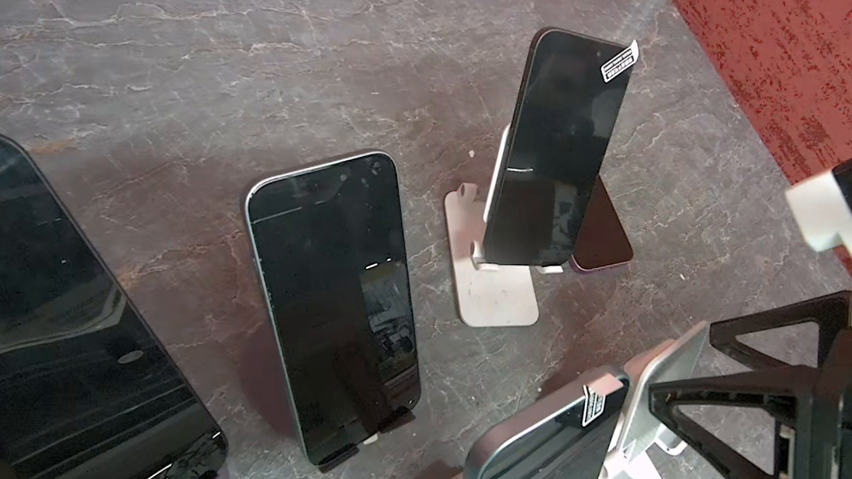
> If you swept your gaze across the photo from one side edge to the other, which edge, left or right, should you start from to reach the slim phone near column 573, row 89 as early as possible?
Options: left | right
right
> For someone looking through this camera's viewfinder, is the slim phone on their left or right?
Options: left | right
right
